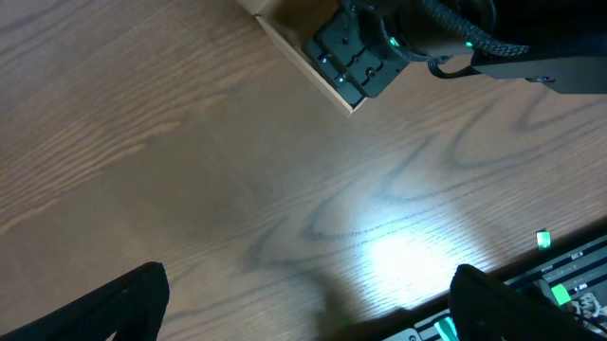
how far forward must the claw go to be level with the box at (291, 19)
around 36.4 centimeters
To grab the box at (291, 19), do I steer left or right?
left
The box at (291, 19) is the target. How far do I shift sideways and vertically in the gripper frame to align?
left: 1.8 centimeters, up: 7.4 centimeters
